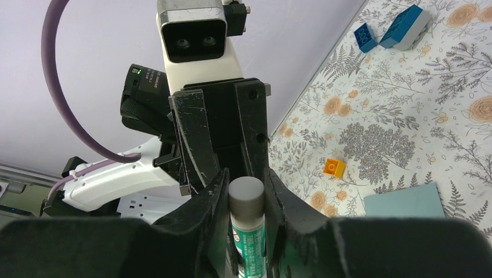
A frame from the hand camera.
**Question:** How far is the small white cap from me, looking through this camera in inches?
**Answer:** 5.2 inches.

